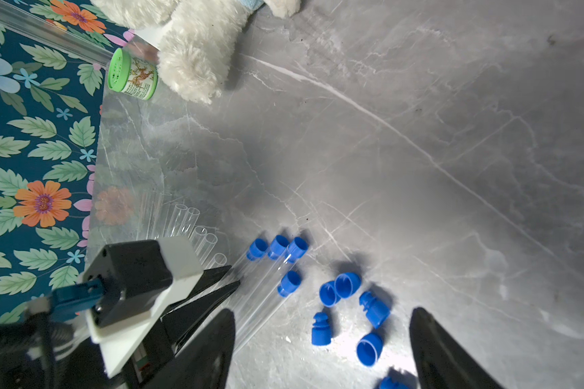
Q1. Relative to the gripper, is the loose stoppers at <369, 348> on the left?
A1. no

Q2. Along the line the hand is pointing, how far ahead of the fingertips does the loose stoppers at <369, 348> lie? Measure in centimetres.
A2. 3.3 cm forward.

